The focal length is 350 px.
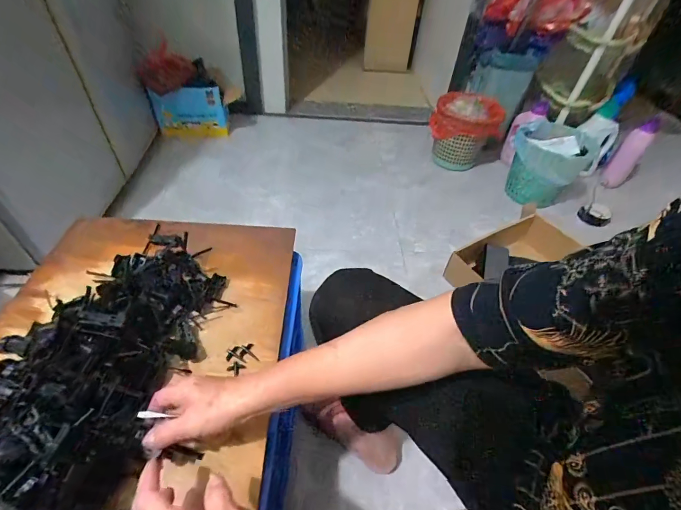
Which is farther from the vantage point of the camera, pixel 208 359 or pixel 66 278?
pixel 66 278

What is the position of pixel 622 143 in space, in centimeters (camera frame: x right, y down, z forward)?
(103.1, -40.9, 126.9)

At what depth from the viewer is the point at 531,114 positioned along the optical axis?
1.24 m

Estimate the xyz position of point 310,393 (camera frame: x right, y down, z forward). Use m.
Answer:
(-0.030, 0.138, 0.344)

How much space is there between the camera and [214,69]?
1569 millimetres

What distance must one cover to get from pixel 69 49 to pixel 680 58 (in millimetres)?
1899

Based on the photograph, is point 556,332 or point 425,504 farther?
point 425,504

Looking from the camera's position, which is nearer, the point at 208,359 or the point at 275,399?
the point at 275,399

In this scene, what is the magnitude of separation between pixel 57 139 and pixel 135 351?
38.35 inches

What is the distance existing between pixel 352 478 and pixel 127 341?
0.48 m

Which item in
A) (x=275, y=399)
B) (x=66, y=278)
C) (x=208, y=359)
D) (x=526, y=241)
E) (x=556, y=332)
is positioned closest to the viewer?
(x=556, y=332)

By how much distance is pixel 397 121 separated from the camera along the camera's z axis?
5.458 ft

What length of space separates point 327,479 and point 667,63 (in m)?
1.67

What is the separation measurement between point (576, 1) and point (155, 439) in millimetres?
1584

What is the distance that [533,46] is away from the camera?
116.0 centimetres

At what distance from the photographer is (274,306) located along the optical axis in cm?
54.4

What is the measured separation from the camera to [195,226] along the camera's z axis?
0.62 metres

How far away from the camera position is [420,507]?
643mm

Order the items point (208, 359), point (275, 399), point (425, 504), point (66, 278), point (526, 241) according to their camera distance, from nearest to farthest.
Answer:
point (275, 399), point (208, 359), point (66, 278), point (425, 504), point (526, 241)

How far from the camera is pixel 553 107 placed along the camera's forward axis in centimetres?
126.7

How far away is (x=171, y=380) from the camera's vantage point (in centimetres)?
44.3

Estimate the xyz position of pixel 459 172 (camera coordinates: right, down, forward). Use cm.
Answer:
(48.1, -33.5, 140.9)

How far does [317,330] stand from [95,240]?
43.2 cm
